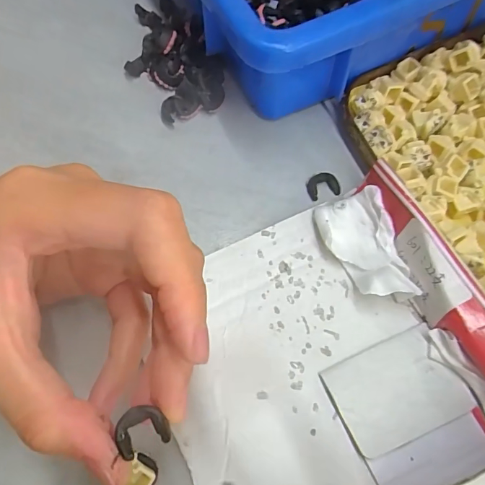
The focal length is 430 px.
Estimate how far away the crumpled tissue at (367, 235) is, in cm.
19.3
